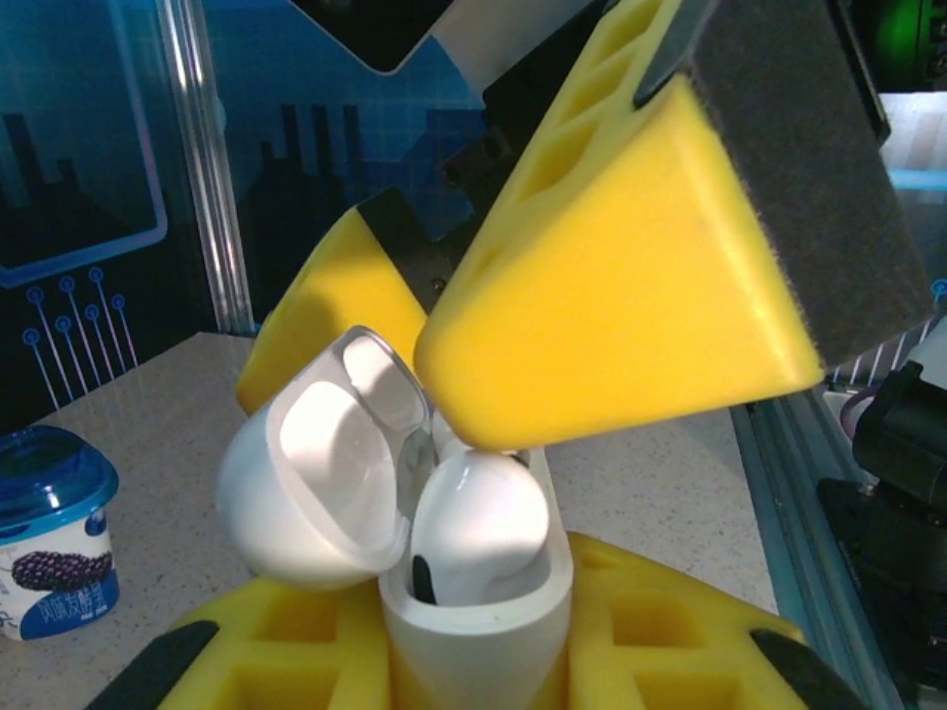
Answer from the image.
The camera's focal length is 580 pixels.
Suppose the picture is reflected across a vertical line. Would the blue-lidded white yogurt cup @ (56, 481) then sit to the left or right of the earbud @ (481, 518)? right
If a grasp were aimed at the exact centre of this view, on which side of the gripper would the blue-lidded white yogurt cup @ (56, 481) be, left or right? left
